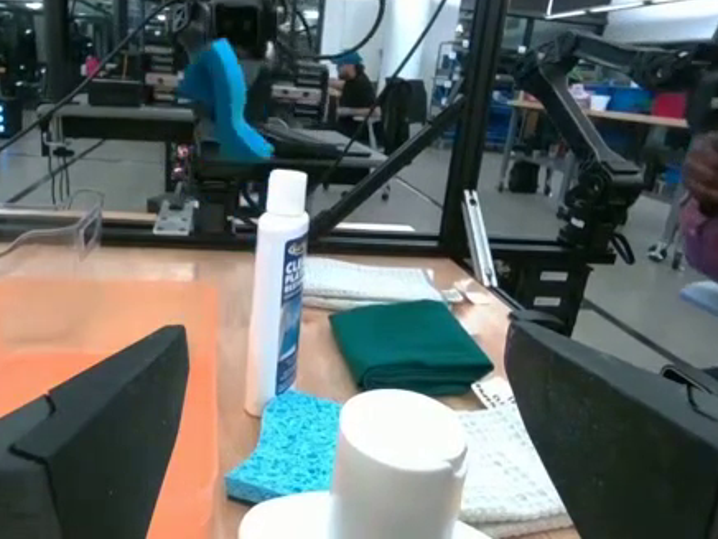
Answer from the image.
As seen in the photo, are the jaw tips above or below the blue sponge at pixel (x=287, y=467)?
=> Above
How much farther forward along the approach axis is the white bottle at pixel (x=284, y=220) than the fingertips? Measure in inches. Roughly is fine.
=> ~10in
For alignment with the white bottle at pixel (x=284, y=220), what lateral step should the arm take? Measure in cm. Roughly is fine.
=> 2cm left
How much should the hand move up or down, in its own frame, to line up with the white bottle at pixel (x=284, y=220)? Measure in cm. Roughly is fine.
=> 5cm down
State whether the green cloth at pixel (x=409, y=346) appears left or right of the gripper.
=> Right
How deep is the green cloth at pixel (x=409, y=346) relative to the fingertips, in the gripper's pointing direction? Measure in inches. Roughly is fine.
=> ~12in
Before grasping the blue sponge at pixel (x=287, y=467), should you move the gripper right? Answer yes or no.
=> No
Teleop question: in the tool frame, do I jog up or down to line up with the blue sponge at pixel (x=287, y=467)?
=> Down
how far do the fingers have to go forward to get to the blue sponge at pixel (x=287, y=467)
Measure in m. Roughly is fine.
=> ~0.17m
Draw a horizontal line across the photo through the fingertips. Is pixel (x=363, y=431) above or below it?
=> Below
